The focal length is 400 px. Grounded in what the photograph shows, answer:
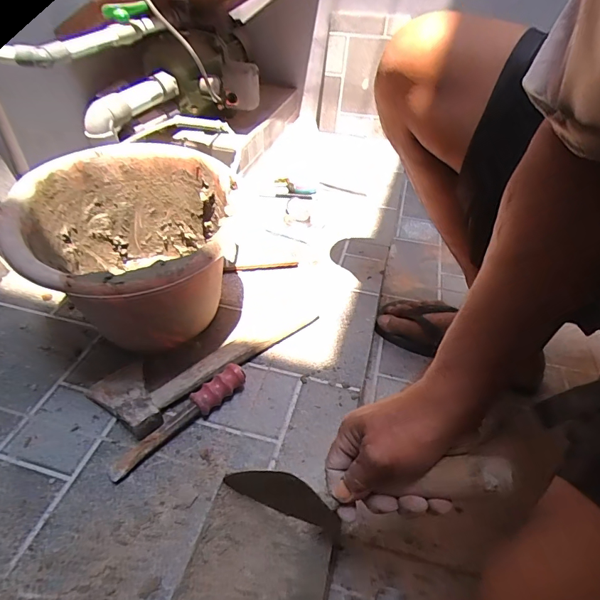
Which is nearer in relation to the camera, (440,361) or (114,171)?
(440,361)

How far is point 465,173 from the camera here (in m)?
0.465

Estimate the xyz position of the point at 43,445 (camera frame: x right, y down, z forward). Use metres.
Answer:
(-0.300, 0.170, 0.473)

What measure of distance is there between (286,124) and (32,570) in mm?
1159

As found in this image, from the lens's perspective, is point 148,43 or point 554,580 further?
point 148,43

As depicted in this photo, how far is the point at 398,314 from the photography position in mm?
709

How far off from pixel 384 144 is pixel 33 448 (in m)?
1.160

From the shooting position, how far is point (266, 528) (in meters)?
0.419

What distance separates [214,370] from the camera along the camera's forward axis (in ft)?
1.733

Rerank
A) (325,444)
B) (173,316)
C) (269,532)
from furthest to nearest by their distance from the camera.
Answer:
(173,316) > (325,444) > (269,532)

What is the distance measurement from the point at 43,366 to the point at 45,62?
0.475 metres

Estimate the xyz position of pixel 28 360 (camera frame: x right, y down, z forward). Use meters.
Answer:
(-0.377, 0.084, 0.561)

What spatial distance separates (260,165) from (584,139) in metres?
0.877

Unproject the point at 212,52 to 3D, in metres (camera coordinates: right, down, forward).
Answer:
(-0.201, -0.566, 0.927)

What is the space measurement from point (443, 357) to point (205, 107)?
0.874 m

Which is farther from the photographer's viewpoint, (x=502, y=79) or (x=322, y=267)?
(x=322, y=267)

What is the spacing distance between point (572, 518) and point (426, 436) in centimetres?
10.2

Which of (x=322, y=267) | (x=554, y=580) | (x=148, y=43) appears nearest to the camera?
(x=554, y=580)

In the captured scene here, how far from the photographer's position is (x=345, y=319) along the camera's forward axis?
0.635m

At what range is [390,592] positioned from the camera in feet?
1.376

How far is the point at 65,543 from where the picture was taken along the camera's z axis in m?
0.396

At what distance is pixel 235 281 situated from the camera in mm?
696

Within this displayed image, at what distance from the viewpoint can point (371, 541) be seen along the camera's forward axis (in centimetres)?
48.1
